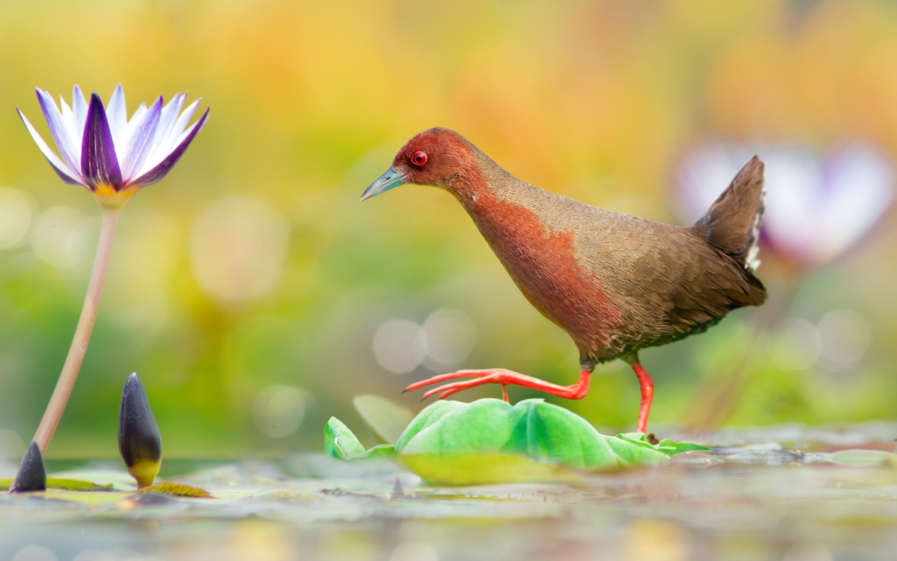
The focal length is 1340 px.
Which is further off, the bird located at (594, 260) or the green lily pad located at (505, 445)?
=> bird
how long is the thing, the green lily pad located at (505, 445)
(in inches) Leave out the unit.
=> 6.5
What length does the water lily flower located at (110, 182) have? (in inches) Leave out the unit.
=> 6.4
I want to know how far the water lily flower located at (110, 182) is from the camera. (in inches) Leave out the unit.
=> 22.8
